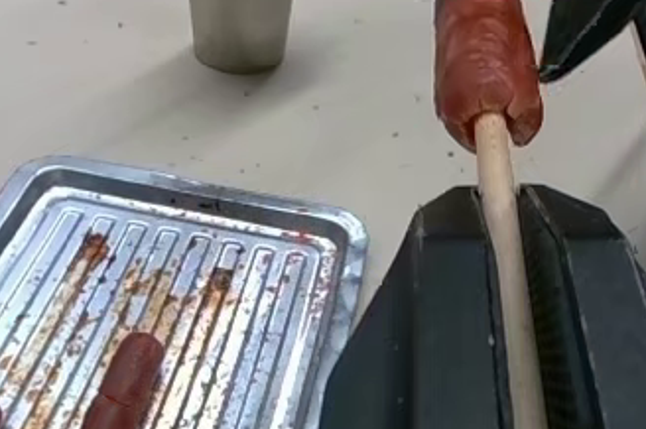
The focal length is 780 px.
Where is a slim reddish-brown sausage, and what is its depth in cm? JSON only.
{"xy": [487, 65], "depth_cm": 12.3}
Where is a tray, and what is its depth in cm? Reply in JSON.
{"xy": [87, 252], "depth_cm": 30.5}
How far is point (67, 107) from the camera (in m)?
0.373
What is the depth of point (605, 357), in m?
0.064
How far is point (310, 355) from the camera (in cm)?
28.1
